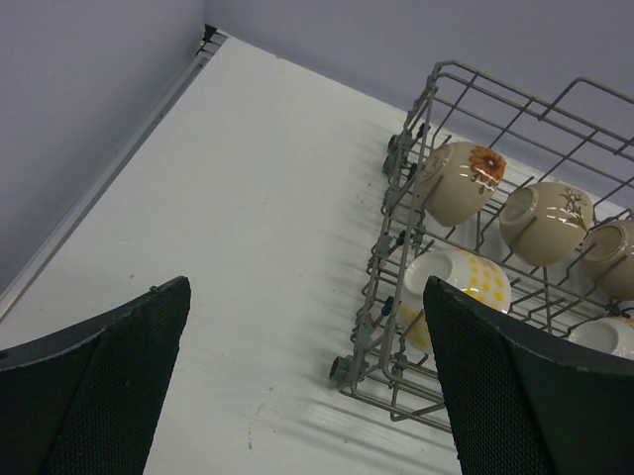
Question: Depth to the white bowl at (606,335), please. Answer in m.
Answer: 0.412 m.

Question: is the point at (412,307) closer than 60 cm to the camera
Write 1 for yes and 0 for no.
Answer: 1

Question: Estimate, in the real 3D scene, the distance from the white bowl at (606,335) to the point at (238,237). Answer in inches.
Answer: 16.9 in.

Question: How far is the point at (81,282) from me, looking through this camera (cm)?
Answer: 39.8 cm.

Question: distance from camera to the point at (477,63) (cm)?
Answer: 61.4 cm.

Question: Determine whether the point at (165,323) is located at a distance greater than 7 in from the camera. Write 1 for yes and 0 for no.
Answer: 0

